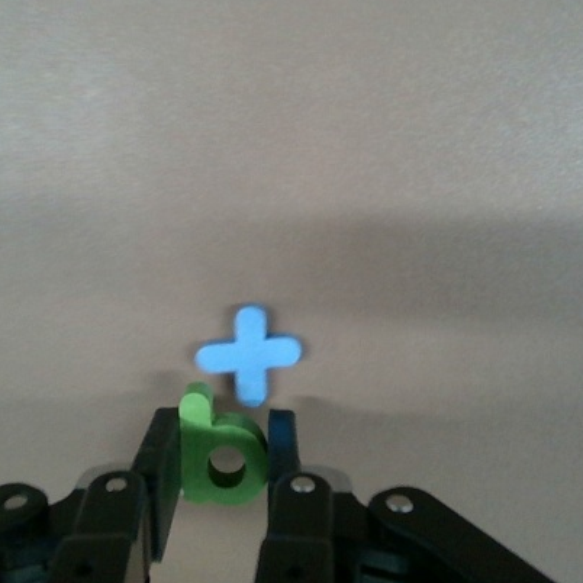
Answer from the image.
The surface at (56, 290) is 0 centimetres above the table.
